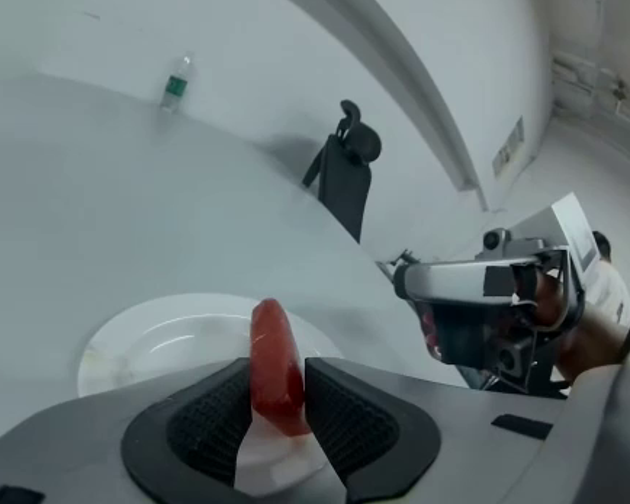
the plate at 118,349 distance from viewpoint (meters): 0.080
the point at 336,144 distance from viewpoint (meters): 0.643
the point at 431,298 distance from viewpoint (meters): 0.138
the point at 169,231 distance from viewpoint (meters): 0.181
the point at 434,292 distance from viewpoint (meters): 0.137
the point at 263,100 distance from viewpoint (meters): 0.754
